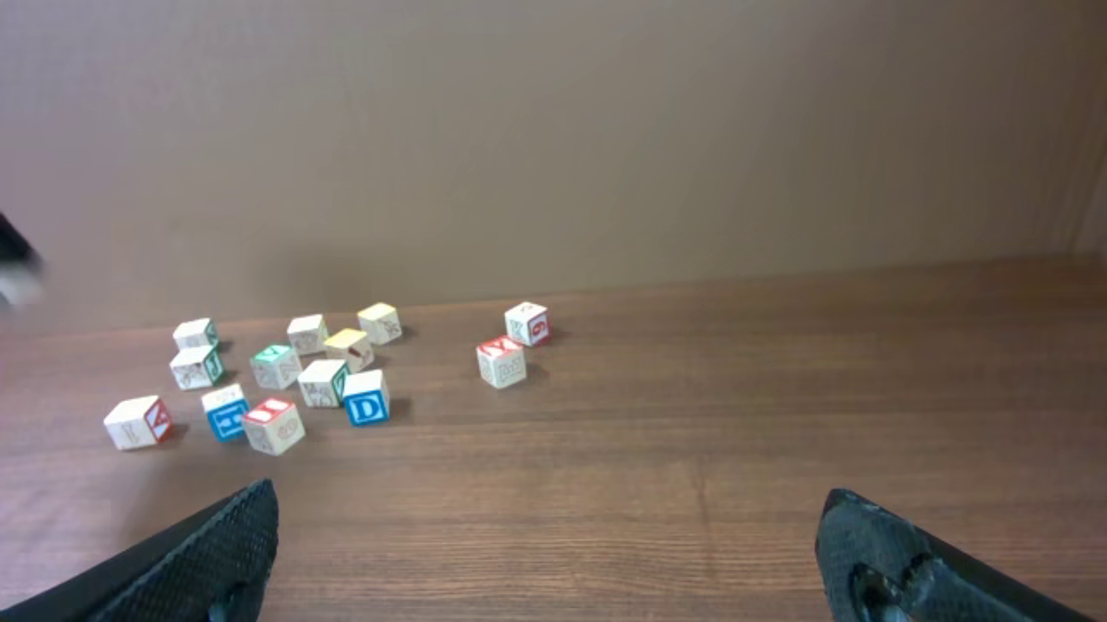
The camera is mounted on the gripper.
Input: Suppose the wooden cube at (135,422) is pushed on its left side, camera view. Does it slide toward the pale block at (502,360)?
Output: yes
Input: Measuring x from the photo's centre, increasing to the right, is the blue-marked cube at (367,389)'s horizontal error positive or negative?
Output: negative
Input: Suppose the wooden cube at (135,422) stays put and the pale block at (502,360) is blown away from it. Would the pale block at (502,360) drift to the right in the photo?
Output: yes
